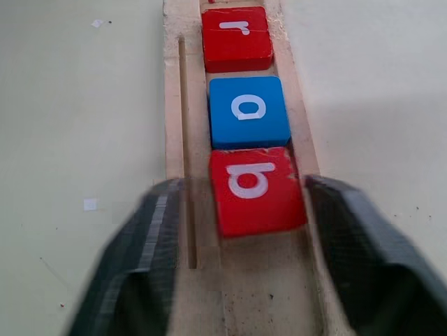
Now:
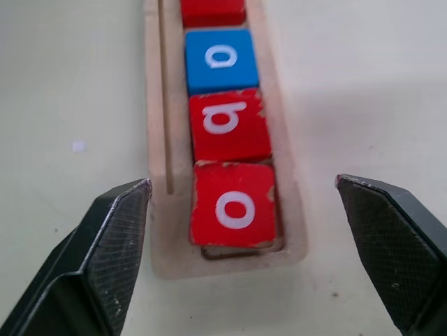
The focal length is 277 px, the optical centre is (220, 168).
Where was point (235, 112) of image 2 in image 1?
[263, 173]
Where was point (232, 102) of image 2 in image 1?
[259, 162]
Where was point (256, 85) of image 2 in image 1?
[287, 140]
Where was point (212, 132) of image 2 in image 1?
[238, 195]
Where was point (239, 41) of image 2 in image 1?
[269, 90]
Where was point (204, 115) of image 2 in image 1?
[229, 175]
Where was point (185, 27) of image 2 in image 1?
[208, 73]
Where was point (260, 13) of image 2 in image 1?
[290, 58]
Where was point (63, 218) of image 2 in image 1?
[69, 289]
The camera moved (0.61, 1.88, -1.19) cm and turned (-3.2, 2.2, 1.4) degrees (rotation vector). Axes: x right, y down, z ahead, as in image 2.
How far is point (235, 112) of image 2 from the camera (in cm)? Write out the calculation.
Same point in image 1: (263, 173)
Lens distortion: small
With the camera's turn undone = (263, 173) rotated by (3.2, -2.2, -1.4) degrees = (252, 157)
Shift in y = 157 - 112 = 45 px
Pixels from centre = 157 - 168 = -11 px
Depth = (focal length * move down - pixels from centre * move ahead) / shift = (277 * 1.88 - (-11) * (-1.19)) / 45 = (520.76 - 13.09) / 45 = 507.67 / 45 = 11.3 cm
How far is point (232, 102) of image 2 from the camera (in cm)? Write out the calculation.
Same point in image 1: (259, 162)
Lens distortion: small
With the camera's turn undone = (259, 162) rotated by (3.2, -2.2, -1.4) degrees = (248, 146)
Shift in y = 146 - 102 = 44 px
Pixels from centre = 146 - 168 = -22 px
Depth = (focal length * move down - pixels from centre * move ahead) / shift = (277 * 1.88 - (-22) * (-1.19)) / 44 = (520.76 - 26.18) / 44 = 494.58 / 44 = 11.2 cm
